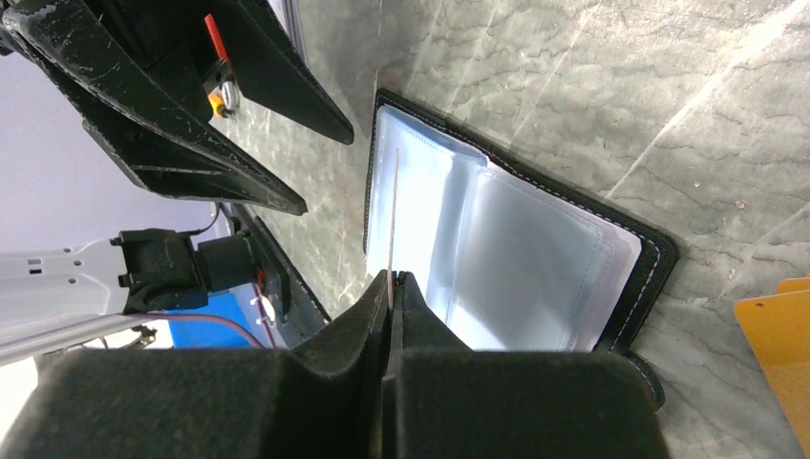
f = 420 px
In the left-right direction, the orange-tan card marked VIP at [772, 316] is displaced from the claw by 9.1 centimeters to the right.
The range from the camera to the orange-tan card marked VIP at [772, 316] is 9.7 centimeters.
